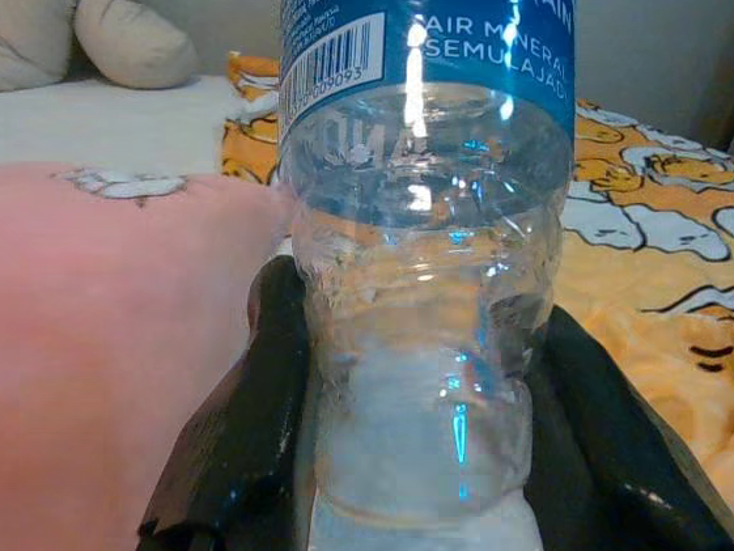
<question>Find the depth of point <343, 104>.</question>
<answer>It's about 8.2 centimeters away.</answer>
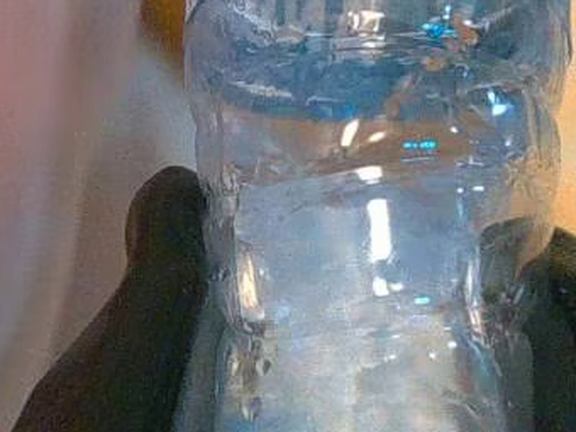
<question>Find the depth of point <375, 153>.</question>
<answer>It's about 8.1 centimeters away.</answer>
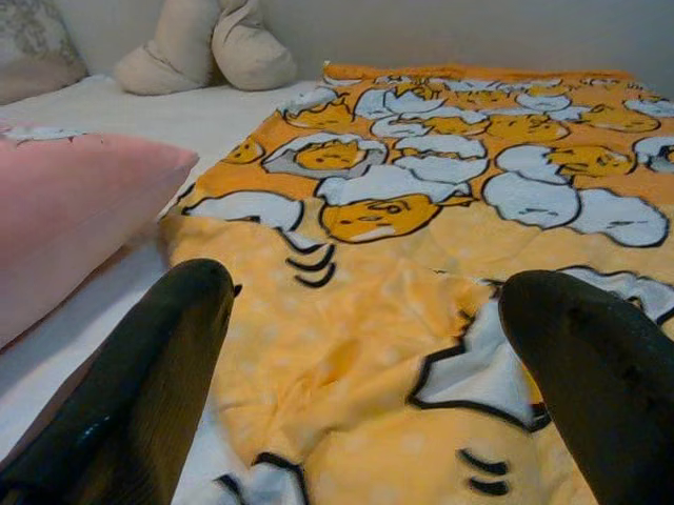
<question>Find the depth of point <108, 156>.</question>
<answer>It's about 36.6 centimeters away.</answer>
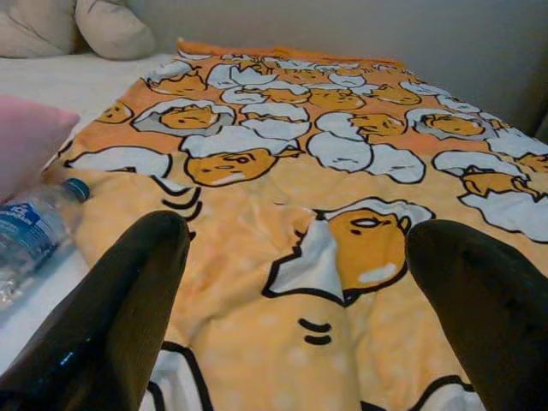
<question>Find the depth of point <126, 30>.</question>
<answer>It's about 102.3 centimeters away.</answer>
